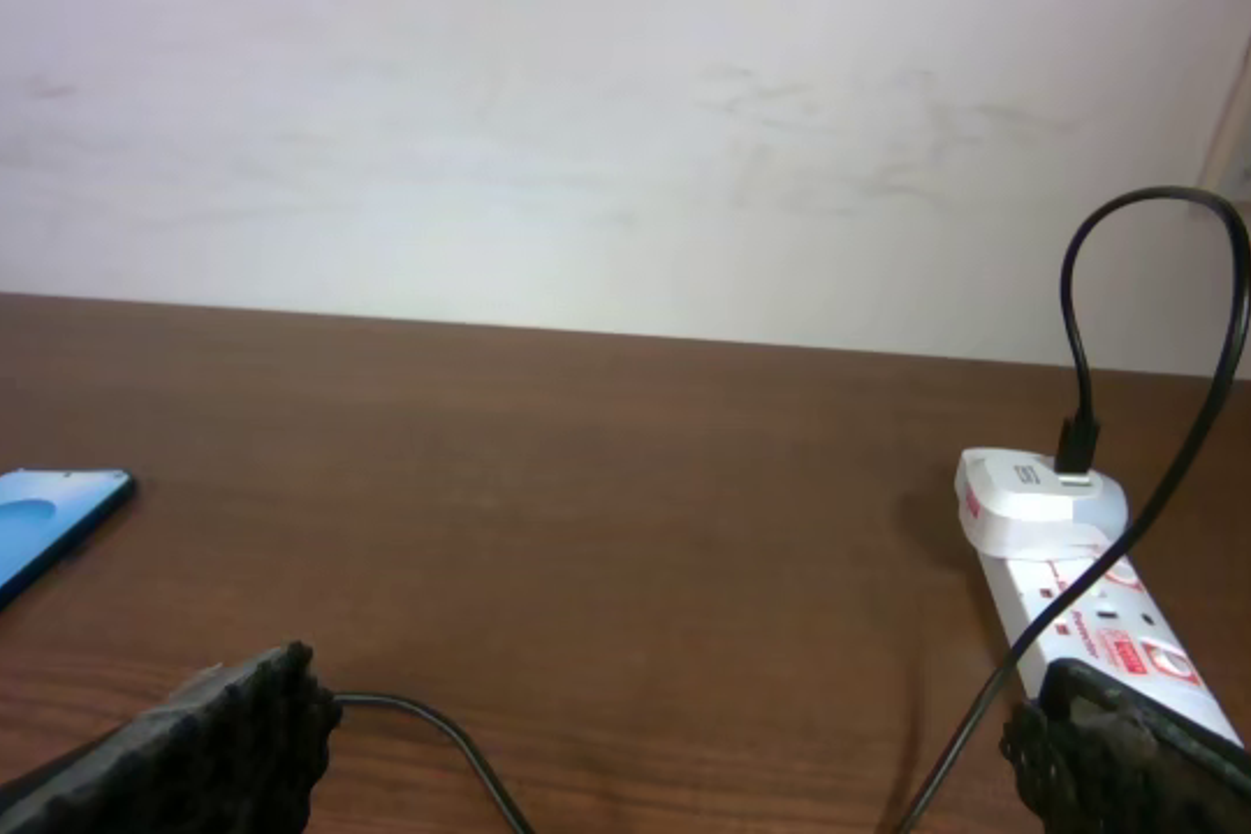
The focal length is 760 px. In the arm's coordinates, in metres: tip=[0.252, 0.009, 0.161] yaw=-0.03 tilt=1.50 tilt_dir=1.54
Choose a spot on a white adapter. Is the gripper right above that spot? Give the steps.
White adapter: pixel (1036, 494)
Spot straight below the gripper: below the image
Gap right in the image ~ 0.163 m
Gap up in the image ~ 0.220 m
Image right, in the arm's axes = (cos(yaw), sin(yaw)) = (cos(-0.03), sin(-0.03)) = (1.000, -0.030)
Image up, in the arm's axes = (-sin(yaw), cos(yaw)) = (0.030, 1.000)
Move = gap right * image right + gap up * image up = 0.163 * (1.000, -0.030) + 0.220 * (0.030, 1.000) = (0.170, 0.215) m
New position = tip + move = (0.252, 0.009) + (0.170, 0.215) = (0.422, 0.224) m
Length of the move = sqrt(0.170**2 + 0.215**2) = 0.274 m
Lined up (within 0.02 m)? 0.274 >= 0.02, so no
